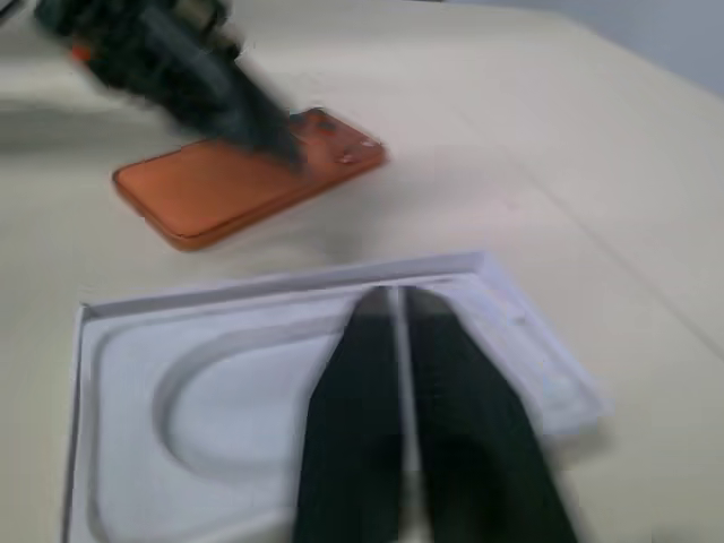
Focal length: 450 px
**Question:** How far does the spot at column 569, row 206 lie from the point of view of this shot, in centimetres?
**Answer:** 29.8 cm.

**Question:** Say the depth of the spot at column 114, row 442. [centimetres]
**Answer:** 13.6 cm.

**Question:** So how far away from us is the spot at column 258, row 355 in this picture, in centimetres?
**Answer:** 17.0 cm.

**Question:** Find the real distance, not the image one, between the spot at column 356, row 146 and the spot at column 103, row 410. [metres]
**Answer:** 0.214 m.

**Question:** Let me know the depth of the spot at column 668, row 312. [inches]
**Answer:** 9.3 in.

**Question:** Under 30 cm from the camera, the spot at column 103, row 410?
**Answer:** Yes.

